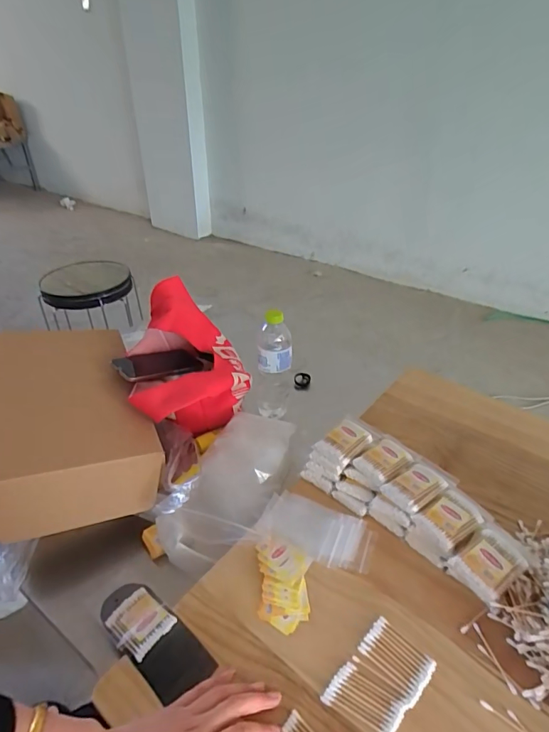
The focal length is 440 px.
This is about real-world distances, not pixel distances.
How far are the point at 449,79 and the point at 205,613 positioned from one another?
1.372m

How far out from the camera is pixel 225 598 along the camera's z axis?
1.746 ft

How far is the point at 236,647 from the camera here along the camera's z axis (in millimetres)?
489

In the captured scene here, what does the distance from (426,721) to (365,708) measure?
0.059 meters

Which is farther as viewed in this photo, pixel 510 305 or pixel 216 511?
pixel 510 305

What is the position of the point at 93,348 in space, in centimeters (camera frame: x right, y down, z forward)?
(-35.9, -3.5, 86.3)

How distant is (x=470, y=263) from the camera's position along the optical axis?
6.640ft

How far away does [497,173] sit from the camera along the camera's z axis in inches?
61.18

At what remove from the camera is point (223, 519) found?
23.62 inches

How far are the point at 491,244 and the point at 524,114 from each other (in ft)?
1.989

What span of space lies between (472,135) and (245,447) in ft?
4.260

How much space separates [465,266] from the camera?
204.6 centimetres

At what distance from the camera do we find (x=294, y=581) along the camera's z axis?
0.541m

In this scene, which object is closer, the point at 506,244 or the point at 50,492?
the point at 50,492

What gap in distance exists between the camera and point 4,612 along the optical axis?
100.4 centimetres

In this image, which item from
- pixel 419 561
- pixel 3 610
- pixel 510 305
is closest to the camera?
pixel 419 561

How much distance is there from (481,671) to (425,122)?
1418 millimetres

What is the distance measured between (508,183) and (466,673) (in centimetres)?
163.9

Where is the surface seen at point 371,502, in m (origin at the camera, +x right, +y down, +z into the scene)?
(0.135, 0.191, 0.607)

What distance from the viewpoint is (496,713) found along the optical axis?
0.435 m

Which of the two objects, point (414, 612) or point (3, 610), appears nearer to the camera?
point (414, 612)

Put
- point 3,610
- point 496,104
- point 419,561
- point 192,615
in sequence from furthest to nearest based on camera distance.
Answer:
1. point 496,104
2. point 3,610
3. point 419,561
4. point 192,615

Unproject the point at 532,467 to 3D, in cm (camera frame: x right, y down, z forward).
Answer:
(41.5, 16.3, 70.0)
